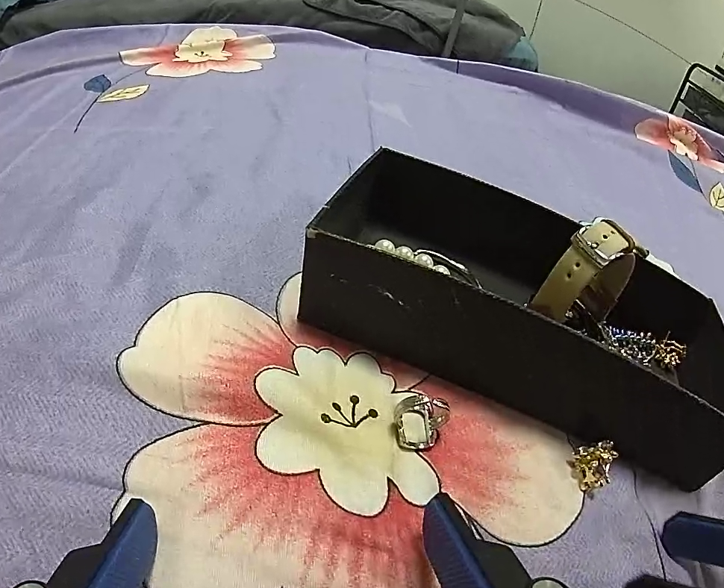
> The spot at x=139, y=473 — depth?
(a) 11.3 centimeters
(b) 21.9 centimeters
(a) 11.3 centimeters
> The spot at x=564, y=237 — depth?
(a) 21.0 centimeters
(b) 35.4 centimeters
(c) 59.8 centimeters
(a) 21.0 centimeters
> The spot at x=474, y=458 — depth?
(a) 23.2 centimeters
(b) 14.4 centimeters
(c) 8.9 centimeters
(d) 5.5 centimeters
(b) 14.4 centimeters
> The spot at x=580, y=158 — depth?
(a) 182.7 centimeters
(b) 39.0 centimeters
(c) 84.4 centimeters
(b) 39.0 centimeters
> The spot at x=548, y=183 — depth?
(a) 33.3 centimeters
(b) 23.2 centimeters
(a) 33.3 centimeters
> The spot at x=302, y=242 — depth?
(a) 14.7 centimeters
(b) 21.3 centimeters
(b) 21.3 centimeters
